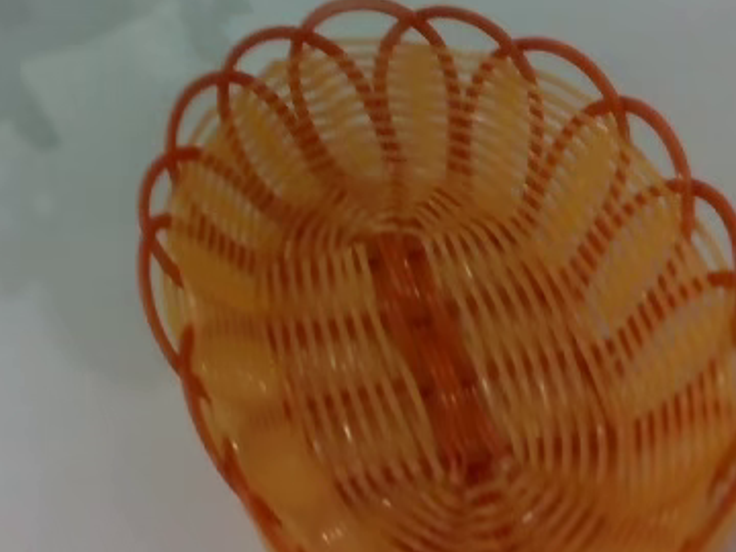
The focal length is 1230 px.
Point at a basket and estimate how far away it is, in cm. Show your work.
Position in the image: (448, 322)
Edges: (222, 477), (690, 176)
Size in pixels = sqrt((690 - 222)**2 + (477 - 176)**2) = 556 px
Physical size ~ 13.0 cm
Depth = focal length * physical size / size in pixels = 1230 * 13.0 / 556 = 28.8 cm
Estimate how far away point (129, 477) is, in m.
0.32
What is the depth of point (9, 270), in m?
0.37
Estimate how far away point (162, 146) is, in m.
0.40
